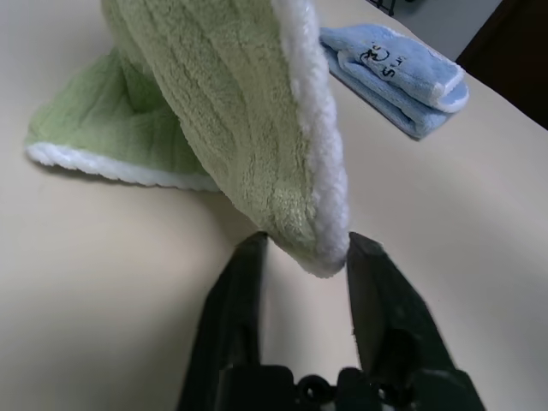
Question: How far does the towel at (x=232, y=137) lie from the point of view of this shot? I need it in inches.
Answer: It's 4.9 inches away.

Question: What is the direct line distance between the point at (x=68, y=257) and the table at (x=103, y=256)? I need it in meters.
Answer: Roughly 0.013 meters in a straight line.

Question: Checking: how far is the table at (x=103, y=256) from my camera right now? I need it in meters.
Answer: Roughly 0.145 meters.

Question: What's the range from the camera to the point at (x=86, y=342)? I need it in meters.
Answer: 0.122 meters or so.

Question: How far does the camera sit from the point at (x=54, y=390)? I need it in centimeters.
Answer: Somewhere near 11.1 centimeters.

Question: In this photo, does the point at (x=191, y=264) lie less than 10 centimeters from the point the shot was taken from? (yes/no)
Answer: No.

